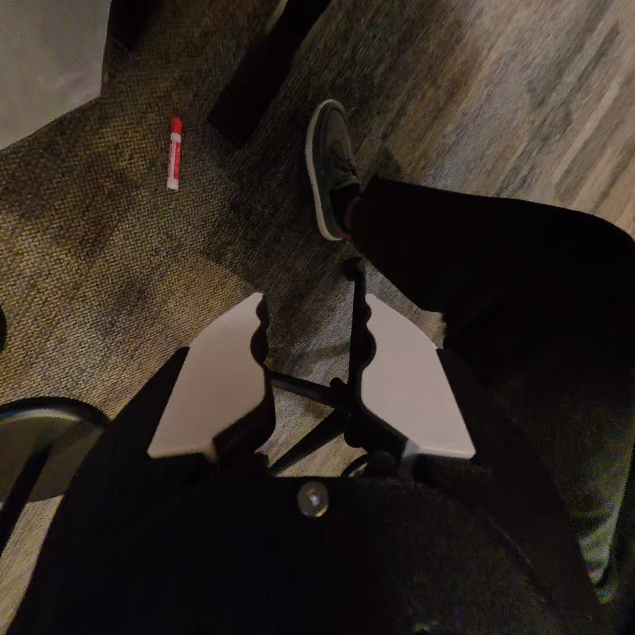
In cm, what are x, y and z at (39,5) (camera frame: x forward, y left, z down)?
(20.7, 21.6, -24.3)

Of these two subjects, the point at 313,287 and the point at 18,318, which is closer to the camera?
the point at 18,318

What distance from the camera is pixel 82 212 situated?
1.556 feet

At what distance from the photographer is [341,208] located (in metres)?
0.615

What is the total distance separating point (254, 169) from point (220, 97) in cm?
13.0

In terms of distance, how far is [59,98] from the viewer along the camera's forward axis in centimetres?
28.4

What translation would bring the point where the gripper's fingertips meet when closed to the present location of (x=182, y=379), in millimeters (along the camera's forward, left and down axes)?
(-64, 39, 27)

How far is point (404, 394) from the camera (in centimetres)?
7.6

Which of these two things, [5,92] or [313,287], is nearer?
[5,92]

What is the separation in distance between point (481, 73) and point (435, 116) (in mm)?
201

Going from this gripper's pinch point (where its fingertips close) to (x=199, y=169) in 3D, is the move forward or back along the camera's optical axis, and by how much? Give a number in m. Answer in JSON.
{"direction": "forward", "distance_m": 0.389}

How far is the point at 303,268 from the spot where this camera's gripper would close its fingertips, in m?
0.580

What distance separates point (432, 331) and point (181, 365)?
105.0 centimetres

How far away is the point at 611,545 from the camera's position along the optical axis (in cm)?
21.8

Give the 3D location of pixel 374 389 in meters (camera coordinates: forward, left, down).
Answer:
(0.077, -0.017, 0.021)

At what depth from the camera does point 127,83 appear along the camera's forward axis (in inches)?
17.64

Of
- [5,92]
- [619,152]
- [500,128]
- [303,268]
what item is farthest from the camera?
[619,152]

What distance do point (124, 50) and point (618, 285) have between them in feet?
2.422

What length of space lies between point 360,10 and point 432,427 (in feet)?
2.826

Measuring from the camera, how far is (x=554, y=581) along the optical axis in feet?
0.143

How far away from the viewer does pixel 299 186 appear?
0.635 metres

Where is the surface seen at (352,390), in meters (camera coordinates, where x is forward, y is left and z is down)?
(0.324, -0.042, 0.088)

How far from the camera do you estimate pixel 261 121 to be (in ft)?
1.828

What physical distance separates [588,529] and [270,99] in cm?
76.8

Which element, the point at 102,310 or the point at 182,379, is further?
the point at 102,310

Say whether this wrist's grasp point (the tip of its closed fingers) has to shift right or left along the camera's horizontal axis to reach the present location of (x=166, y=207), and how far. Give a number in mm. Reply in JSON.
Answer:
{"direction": "left", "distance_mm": 298}

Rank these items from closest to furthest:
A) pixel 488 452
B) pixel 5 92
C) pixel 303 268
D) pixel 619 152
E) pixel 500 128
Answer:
pixel 488 452 < pixel 5 92 < pixel 303 268 < pixel 500 128 < pixel 619 152
